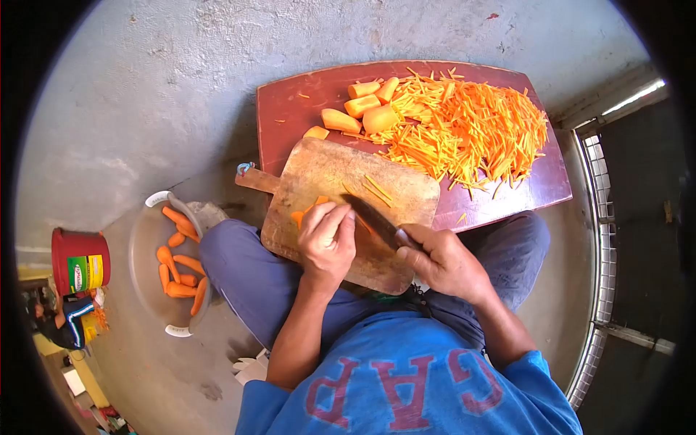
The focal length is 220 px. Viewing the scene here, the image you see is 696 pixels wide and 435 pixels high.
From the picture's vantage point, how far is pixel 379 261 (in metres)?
0.394

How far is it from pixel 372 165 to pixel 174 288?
666mm

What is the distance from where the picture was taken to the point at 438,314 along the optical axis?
41.3cm

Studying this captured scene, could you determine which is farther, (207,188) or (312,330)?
(207,188)

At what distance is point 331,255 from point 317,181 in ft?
0.530

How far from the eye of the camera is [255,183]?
39.4 cm

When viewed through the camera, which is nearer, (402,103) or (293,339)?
(293,339)

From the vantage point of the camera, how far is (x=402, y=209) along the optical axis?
398mm

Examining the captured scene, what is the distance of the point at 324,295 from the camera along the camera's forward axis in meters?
0.333

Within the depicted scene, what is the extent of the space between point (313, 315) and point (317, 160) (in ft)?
0.899

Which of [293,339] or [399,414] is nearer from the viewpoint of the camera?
[399,414]

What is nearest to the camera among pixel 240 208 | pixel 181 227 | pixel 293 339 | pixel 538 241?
pixel 293 339

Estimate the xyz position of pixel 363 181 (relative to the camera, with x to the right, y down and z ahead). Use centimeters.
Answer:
(1.2, -8.4, 39.9)

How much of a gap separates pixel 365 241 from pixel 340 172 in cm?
13.3

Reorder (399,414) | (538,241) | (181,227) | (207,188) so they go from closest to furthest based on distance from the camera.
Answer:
(399,414) < (538,241) < (181,227) < (207,188)

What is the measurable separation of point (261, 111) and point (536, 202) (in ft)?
2.376

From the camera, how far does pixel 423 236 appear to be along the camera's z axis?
0.282 meters

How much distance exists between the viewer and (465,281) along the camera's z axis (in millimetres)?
253

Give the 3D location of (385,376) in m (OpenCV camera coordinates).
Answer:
(0.039, 0.198, 0.248)

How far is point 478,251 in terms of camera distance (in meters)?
0.449

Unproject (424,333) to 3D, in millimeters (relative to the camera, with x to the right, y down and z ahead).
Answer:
(109, 169, 316)

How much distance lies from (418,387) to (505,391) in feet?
0.378

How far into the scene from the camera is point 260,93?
42.8 cm
